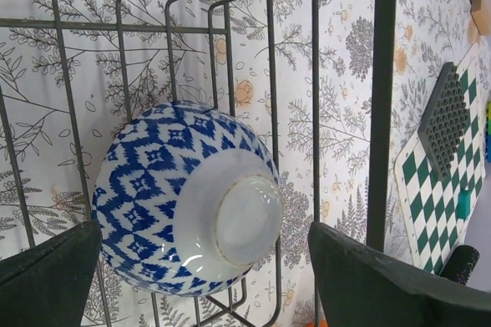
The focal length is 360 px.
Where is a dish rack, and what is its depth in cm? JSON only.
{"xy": [377, 127], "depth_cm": 18.5}
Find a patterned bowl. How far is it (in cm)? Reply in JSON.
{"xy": [188, 212], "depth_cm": 16.4}
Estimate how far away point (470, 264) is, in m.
0.649
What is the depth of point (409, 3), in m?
0.426
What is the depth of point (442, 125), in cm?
51.7
